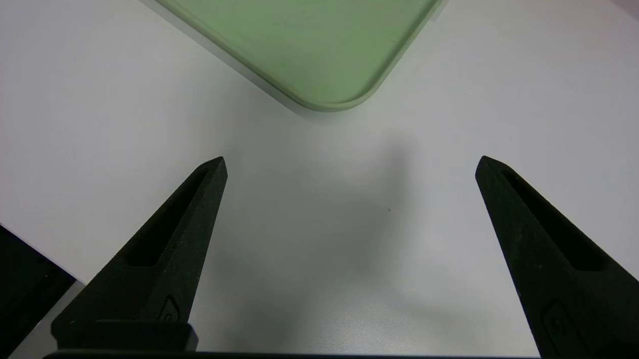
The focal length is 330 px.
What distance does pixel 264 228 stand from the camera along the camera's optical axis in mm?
179

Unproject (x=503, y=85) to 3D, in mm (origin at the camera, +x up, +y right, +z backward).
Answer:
(64, 125, -220)

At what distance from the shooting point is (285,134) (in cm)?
19.2

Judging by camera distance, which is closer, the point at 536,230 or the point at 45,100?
the point at 536,230

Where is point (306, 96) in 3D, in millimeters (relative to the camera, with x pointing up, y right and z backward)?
(49, -8, -193)

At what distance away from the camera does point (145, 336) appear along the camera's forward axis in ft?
0.181

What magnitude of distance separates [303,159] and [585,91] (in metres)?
0.207

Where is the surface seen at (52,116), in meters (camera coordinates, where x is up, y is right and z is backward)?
(0.034, -0.145, -0.177)

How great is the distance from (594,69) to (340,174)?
205 millimetres

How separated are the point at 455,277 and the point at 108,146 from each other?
20.7 centimetres

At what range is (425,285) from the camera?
0.184 m

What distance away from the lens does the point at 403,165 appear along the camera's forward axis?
0.198m

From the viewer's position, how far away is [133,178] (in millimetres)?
176

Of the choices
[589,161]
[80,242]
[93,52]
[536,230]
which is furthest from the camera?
[589,161]

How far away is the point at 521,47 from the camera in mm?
228

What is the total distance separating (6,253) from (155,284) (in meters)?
0.250

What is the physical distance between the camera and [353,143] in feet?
0.645

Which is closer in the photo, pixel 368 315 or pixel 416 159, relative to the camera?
pixel 368 315

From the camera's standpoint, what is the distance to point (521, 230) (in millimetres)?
88

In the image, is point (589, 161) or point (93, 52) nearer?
point (93, 52)

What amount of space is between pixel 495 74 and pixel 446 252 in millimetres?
127

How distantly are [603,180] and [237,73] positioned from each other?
248 millimetres

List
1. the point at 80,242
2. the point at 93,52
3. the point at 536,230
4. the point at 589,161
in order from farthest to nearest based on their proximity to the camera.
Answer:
1. the point at 589,161
2. the point at 93,52
3. the point at 80,242
4. the point at 536,230
